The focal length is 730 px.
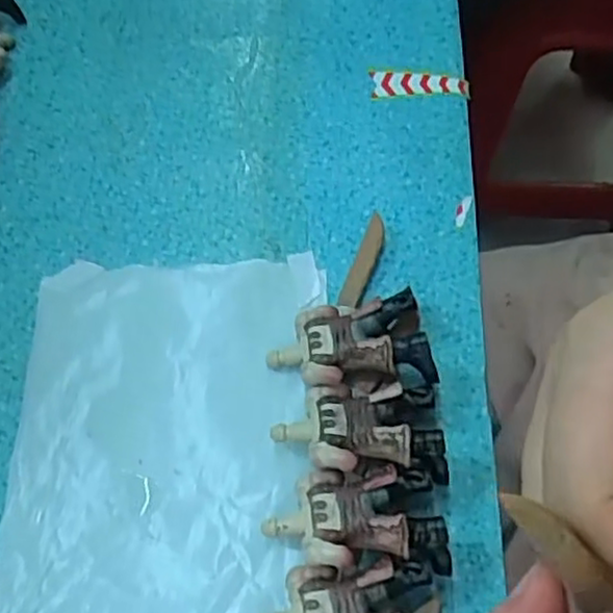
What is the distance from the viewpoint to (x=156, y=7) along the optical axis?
0.36 meters

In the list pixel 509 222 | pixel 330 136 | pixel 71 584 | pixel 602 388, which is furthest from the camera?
pixel 509 222

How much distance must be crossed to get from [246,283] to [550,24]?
61.7 centimetres

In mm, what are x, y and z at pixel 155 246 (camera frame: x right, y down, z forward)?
(-65, -26, 310)

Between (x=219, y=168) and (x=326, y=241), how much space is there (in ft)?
0.20

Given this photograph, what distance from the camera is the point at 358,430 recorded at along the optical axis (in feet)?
0.85

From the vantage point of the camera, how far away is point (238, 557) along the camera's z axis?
0.26 meters

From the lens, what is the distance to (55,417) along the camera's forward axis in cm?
27.4

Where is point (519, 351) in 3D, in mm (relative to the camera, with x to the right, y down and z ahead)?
(122, 26, 425)

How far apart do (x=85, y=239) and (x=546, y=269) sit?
296mm

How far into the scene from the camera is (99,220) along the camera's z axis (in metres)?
0.31

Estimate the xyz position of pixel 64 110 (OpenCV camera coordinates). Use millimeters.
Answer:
(-115, -93, 338)

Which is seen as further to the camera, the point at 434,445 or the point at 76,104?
the point at 76,104

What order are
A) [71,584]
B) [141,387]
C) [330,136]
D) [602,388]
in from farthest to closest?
[330,136] → [141,387] → [71,584] → [602,388]

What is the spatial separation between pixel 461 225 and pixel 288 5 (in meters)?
0.15

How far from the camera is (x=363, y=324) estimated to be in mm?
279

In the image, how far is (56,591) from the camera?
0.815ft

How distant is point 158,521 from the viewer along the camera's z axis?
261mm

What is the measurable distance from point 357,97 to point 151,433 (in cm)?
18.4

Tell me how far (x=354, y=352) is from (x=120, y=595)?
0.12 meters

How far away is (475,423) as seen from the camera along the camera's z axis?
0.28 metres

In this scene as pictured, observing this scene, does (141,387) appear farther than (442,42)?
No
